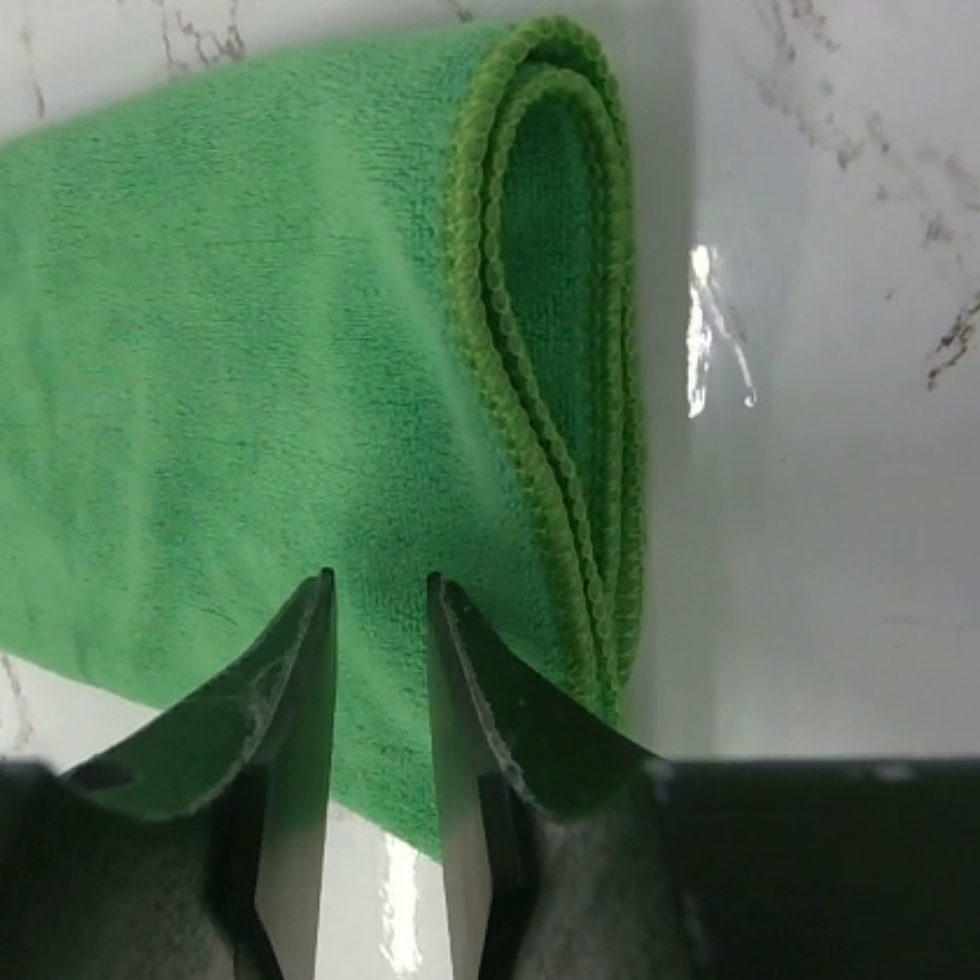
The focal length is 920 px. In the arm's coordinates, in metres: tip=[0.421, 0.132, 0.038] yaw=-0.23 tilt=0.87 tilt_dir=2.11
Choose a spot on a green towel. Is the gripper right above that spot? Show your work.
Green towel: pixel (271, 320)
Where the gripper would land: (414, 585)
Error right in the picture ≈ -0.032 m
Error up in the picture ≈ 0.043 m
Picture right, in the arm's axes = (cos(yaw), sin(yaw)) = (cos(-0.23), sin(-0.23)) = (0.974, -0.228)
Picture up, in the arm's axes = (-sin(yaw), cos(yaw)) = (0.228, 0.974)
Move = error right × picture right + error up × picture up = -0.032 × (0.974, -0.228) + 0.043 × (0.228, 0.974) = (-0.021, 0.049) m
Target = tip + move = (0.421, 0.132) + (-0.021, 0.049) = (0.400, 0.181) m
Length of the move = √((-0.021)² + 0.049²) = 0.053 m
Lined up (within 0.02 m)? 0.053 ≥ 0.02, so no
